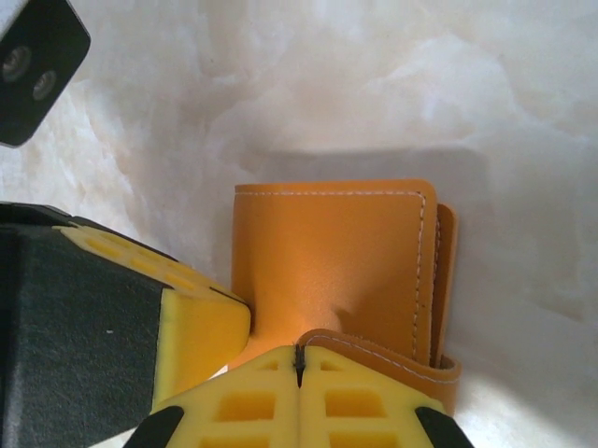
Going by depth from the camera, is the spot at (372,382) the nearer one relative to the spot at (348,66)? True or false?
True
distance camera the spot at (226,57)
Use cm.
15.0
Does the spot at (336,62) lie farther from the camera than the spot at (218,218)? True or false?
False
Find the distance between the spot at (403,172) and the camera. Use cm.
10.9
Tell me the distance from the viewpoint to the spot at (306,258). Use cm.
11.1
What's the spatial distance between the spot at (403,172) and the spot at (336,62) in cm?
4.4
